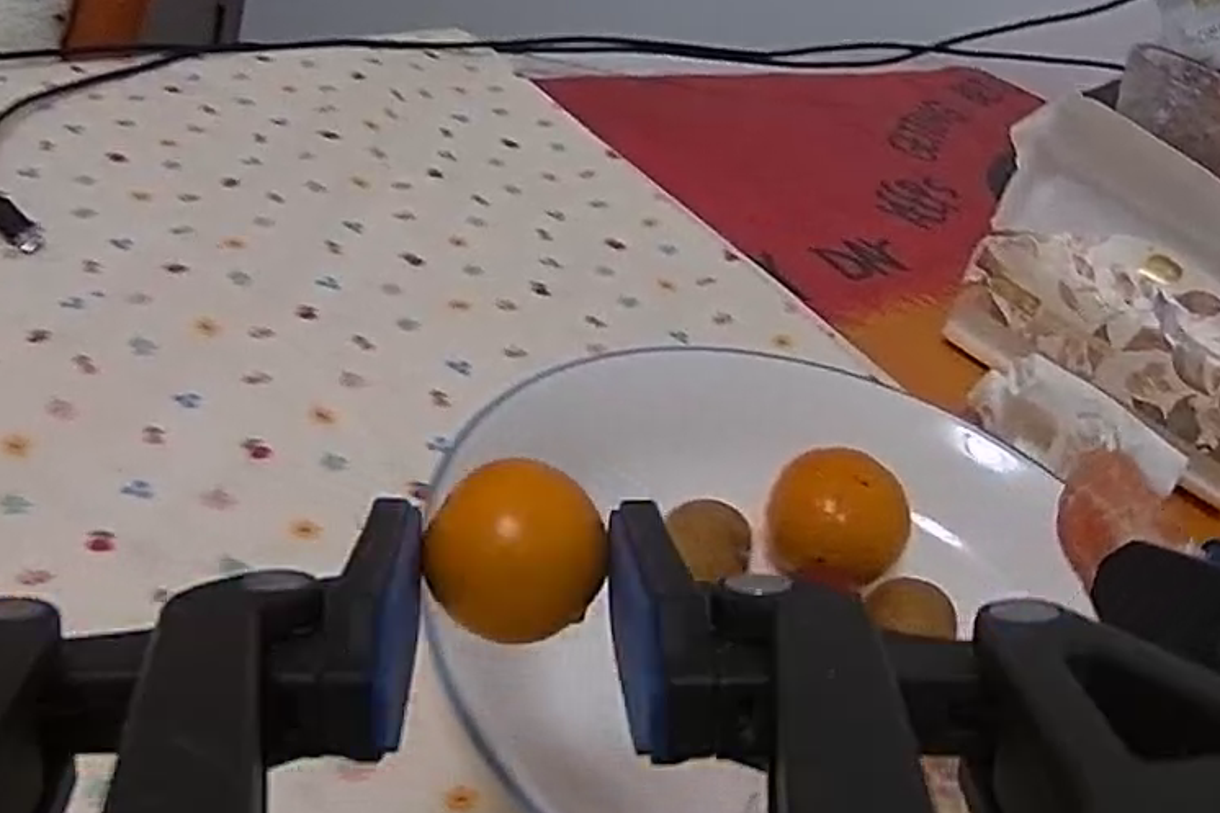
The small orange at (511, 540) and the white plate at (664, 422): distance? Use millimeters. Reply in plain English.
The distance is about 191 mm.
What width must the gripper clear to close on the small orange at (511, 540)? Use millimeters. Reply in plain English.
Somewhere near 22 mm.
